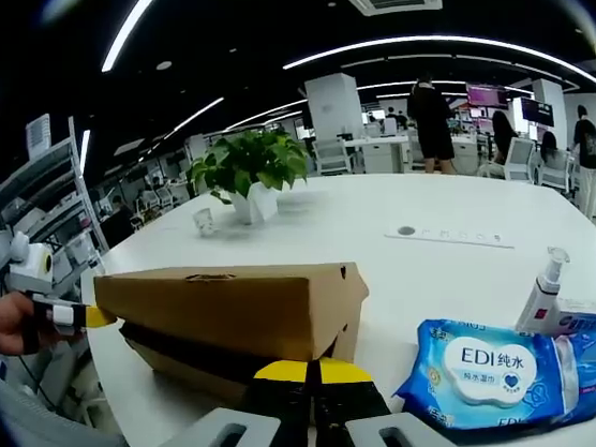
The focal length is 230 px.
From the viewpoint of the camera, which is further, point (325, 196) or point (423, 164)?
point (423, 164)

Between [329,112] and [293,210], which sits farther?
[329,112]

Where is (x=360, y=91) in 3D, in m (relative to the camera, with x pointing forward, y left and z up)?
(5.369, -1.648, 3.726)

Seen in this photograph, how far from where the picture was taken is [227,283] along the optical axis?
104 millimetres

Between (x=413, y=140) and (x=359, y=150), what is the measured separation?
33.51 inches

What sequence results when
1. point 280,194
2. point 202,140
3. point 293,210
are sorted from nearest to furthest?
point 293,210 → point 280,194 → point 202,140

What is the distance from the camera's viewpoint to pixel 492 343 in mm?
135

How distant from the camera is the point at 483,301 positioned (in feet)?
0.724

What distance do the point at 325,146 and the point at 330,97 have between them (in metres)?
2.368

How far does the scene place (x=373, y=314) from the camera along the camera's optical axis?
0.886ft

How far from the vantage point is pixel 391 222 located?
0.511 m

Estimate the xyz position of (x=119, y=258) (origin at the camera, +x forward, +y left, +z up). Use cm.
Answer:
(81.4, 84.5, -13.3)

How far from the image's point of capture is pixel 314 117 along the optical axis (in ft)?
16.603

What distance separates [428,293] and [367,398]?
0.271 m

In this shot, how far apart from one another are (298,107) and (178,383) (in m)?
6.026

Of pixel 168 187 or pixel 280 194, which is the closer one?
pixel 280 194

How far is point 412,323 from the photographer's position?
9.33 inches

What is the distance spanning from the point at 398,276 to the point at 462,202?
0.410 metres

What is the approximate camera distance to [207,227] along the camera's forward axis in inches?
28.45

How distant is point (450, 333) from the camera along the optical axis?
0.547 ft

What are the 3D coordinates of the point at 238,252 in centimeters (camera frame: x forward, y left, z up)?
(54.6, 14.8, -7.0)

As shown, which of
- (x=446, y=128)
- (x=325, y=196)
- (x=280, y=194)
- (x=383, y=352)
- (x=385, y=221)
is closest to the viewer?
(x=383, y=352)

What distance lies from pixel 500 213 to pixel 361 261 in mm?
432
